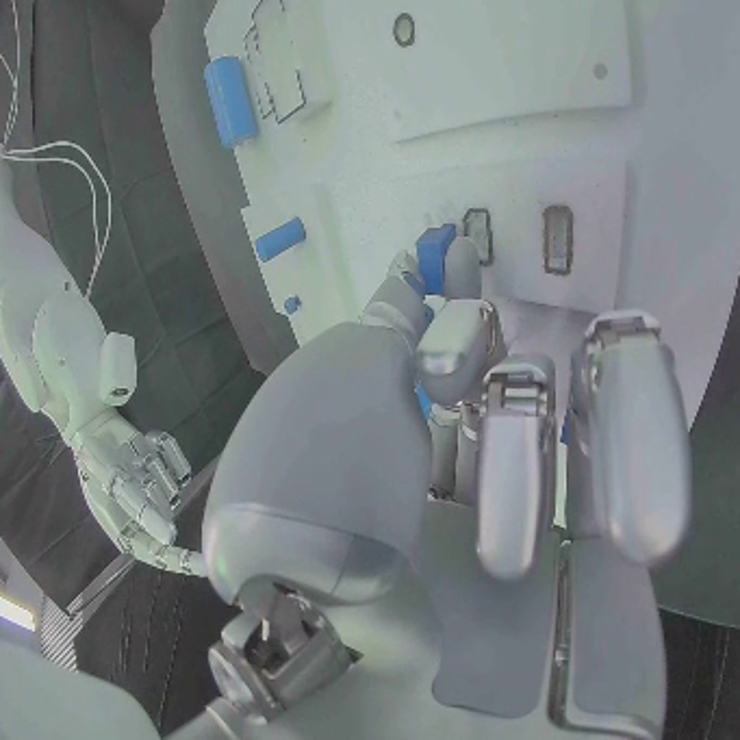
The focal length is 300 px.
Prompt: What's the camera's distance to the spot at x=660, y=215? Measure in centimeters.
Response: 6.5 cm

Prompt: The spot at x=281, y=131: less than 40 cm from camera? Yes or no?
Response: Yes

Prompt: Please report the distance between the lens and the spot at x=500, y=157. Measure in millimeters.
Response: 99 mm

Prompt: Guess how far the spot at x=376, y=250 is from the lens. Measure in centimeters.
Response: 18.2 cm

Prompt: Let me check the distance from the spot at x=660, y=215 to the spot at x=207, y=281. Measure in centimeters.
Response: 117.4 cm

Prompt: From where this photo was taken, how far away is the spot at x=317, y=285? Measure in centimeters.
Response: 23.7 cm

